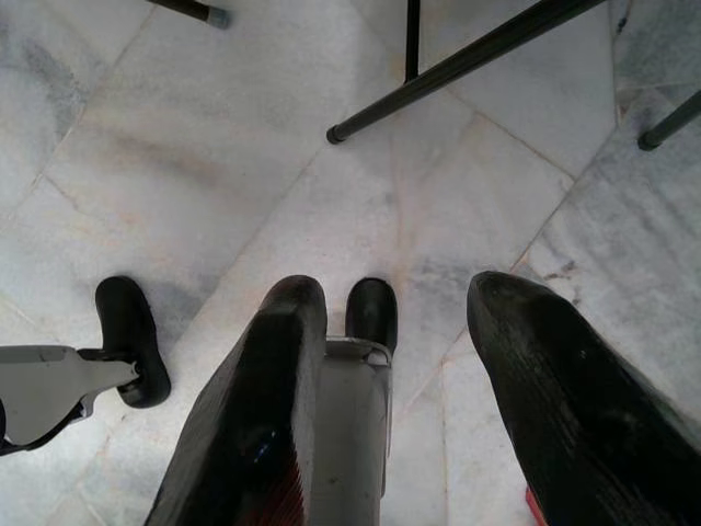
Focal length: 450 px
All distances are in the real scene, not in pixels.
**How distant is the spot at pixel [296, 293] from the spot at pixel [555, 133]?**
64.4 cm

**how far away is the spot at pixel [369, 78] from the camera in this shot**
63.3 cm

**What's the as-the-crow-flies distance from the spot at pixel [88, 489] to the spot at pixel [240, 210]?**
48.6 cm

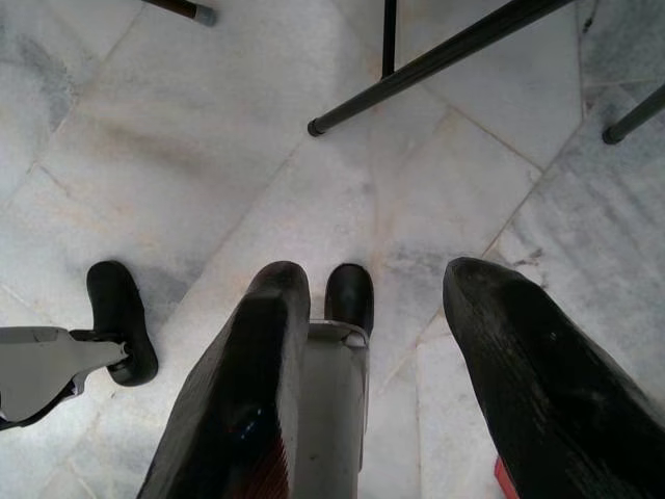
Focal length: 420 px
**How distant is the spot at pixel [402, 293] from the spot at pixel [114, 158]?**
49.8 cm

**how far away is the spot at pixel [114, 158] from the camera in this shot**
65.9 cm

**What's the as-the-crow-flies distance from the spot at pixel [383, 87] to the spot at pixel [58, 377]?**
45.7 cm

